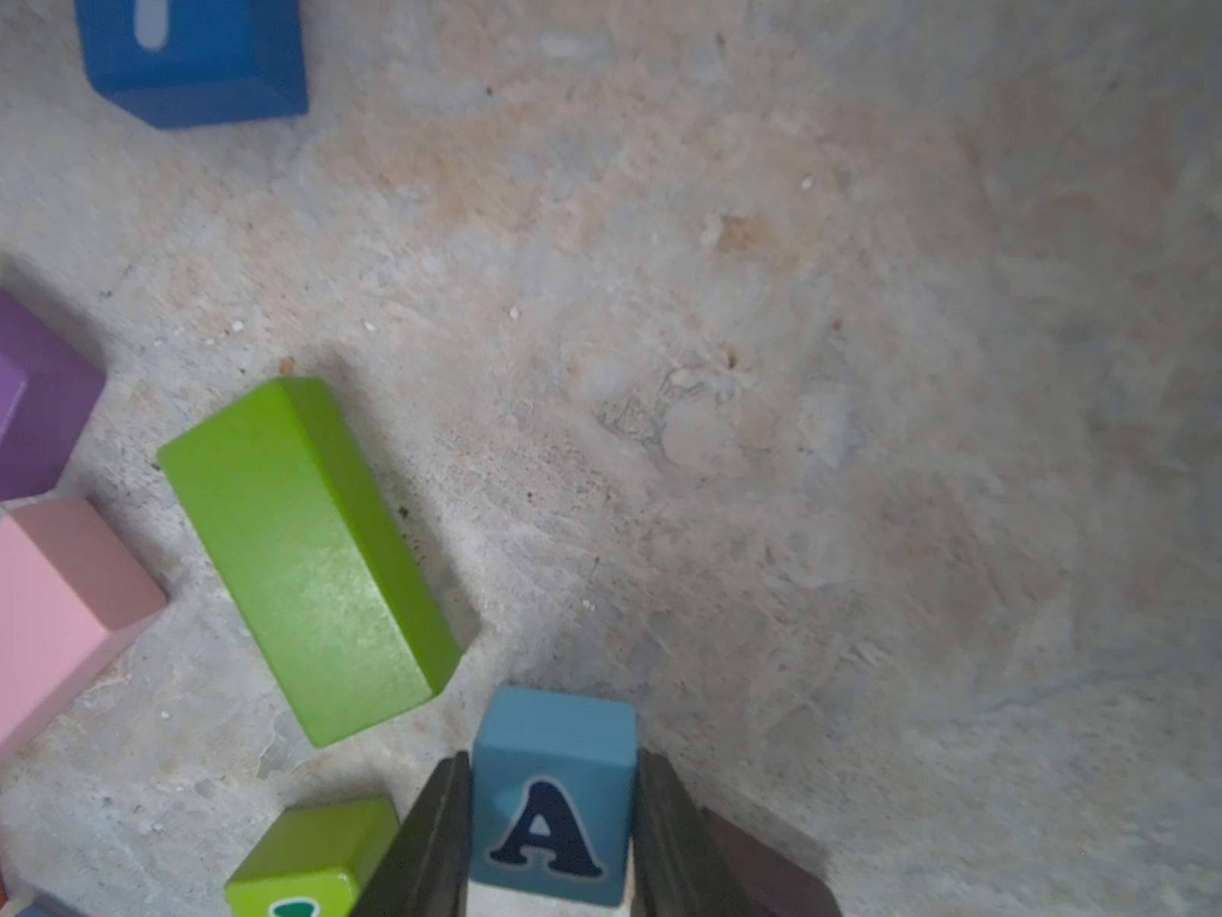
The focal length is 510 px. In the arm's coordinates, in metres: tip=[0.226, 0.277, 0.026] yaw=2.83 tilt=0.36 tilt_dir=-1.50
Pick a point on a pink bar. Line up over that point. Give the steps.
Pink bar: pixel (6, 635)
Spot straight below the gripper: (556, 775)
Gap right in the image ≈ -0.117 m
Gap up in the image ≈ 0.019 m
Image right, in the arm's axes = (cos(yaw), sin(yaw)) = (cos(2.83), sin(2.83)) = (-0.952, 0.307)
Image up, in the arm's axes = (-sin(yaw), cos(yaw)) = (-0.307, -0.952)
Move = gap right × image right + gap up × image up = -0.117 × (-0.952, 0.307) + 0.019 × (-0.307, -0.952) = (0.106, -0.054) m
Target = tip + move = (0.226, 0.277) + (0.106, -0.054) = (0.332, 0.223) m
Distance to move = √(0.106² + (-0.054)²) = 0.119 m
Already lined up (within 0.02 m)? 0.119 ≥ 0.02, so no
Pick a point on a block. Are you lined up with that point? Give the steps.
Block: pixel (556, 727)
Spot straight below the gripper: (556, 775)
Gap right in the image ≈ -0.001 m
Gap up in the image ≈ 0.011 m
Image right, in the arm's axes = (cos(yaw), sin(yaw)) = (cos(2.83), sin(2.83)) = (-0.952, 0.307)
Image up, in the arm's axes = (-sin(yaw), cos(yaw)) = (-0.307, -0.952)
Move = gap right × image right + gap up × image up = -0.001 × (-0.952, 0.307) + 0.011 × (-0.307, -0.952) = (-0.002, -0.011) m
Target = tip + move = (0.226, 0.277) + (-0.002, -0.011) = (0.224, 0.266) m
Distance to move = √((-0.002)² + (-0.011)²) = 0.011 m
Lined up (within 0.02 m)? 0.011 < 0.02, so yes
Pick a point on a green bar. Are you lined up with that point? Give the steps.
Green bar: pixel (308, 556)
Spot straight below the gripper: (556, 775)
Gap right in the image ≈ -0.047 m
Gap up in the image ≈ 0.037 m
Image right, in the arm's axes = (cos(yaw), sin(yaw)) = (cos(2.83), sin(2.83)) = (-0.952, 0.307)
Image up, in the arm's axes = (-sin(yaw), cos(yaw)) = (-0.307, -0.952)
Move = gap right × image right + gap up × image up = -0.047 × (-0.952, 0.307) + 0.037 × (-0.307, -0.952) = (0.033, -0.050) m
Target = tip + move = (0.226, 0.277) + (0.033, -0.050) = (0.259, 0.227) m
Distance to move = √(0.033² + (-0.050)²) = 0.060 m
Lined up (within 0.02 m)? 0.060 ≥ 0.02, so no
